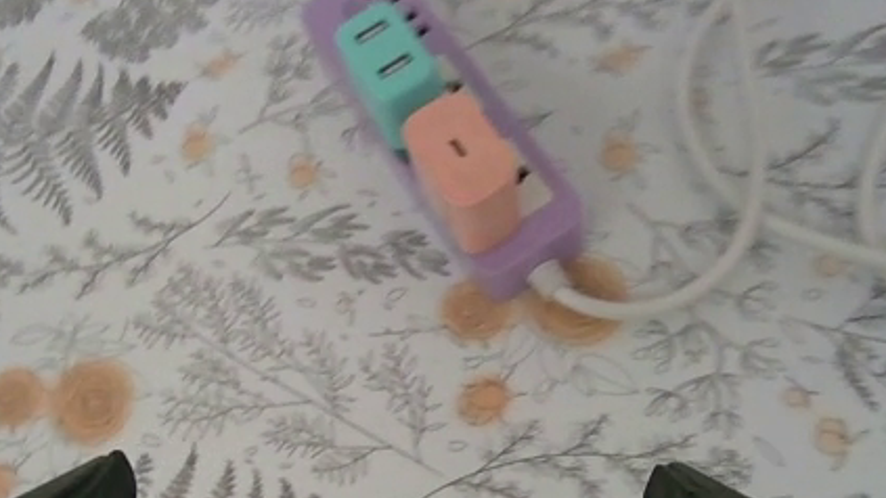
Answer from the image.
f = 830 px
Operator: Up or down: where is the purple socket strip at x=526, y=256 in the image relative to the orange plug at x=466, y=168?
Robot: Down.
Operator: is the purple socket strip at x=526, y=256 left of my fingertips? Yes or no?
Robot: No.
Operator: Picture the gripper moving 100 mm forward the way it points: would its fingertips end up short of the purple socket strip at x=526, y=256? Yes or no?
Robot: Yes.
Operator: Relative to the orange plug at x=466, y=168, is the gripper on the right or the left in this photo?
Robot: Left.
